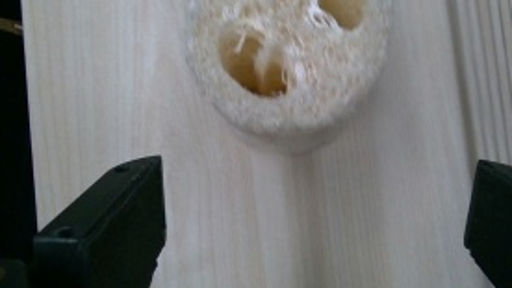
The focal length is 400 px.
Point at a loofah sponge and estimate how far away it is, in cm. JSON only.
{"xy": [292, 0], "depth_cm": 11.2}
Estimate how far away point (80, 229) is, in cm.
6.6
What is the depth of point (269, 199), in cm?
19.0
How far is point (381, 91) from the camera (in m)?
0.190
